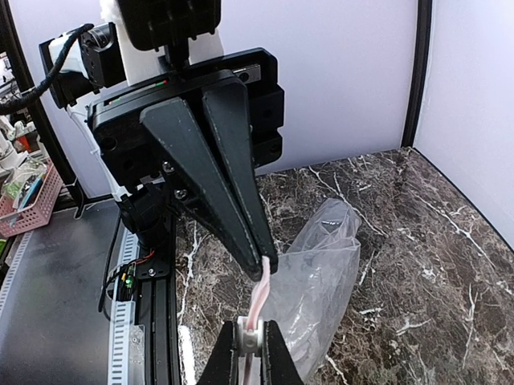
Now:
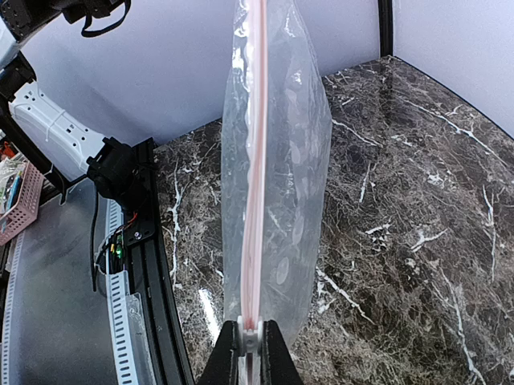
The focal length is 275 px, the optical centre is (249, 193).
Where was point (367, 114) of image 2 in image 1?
[380, 203]
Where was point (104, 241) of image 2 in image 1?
[116, 268]
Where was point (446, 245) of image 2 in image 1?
[427, 333]
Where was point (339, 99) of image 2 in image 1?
[357, 184]
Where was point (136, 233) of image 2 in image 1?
[151, 270]
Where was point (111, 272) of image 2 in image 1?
[118, 299]
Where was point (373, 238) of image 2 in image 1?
[365, 318]
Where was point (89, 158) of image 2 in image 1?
[124, 195]
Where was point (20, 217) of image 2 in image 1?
[32, 218]
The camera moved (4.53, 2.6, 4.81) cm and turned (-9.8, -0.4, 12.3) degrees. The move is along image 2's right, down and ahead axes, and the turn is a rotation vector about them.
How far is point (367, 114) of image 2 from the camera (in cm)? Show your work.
Same point in image 1: (380, 203)
Lens distortion: too large to triangulate
Depth by eye ≈ 51.8 cm
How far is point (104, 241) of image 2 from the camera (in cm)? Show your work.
Same point in image 1: (116, 268)
Lens distortion: too large to triangulate
Depth by eye ≈ 49.2 cm
